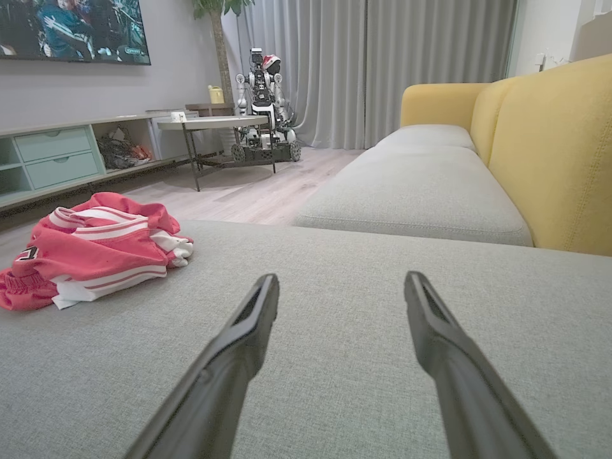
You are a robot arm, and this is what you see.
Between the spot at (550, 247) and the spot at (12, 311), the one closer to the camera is the spot at (12, 311).
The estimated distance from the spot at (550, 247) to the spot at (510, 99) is 90 cm.
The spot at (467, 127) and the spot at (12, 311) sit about 289 cm from each other.
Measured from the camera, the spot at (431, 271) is 38 cm away.
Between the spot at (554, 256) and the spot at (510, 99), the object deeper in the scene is the spot at (510, 99).
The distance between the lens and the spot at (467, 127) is 255 cm.
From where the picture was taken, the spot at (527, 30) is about 230 cm away.
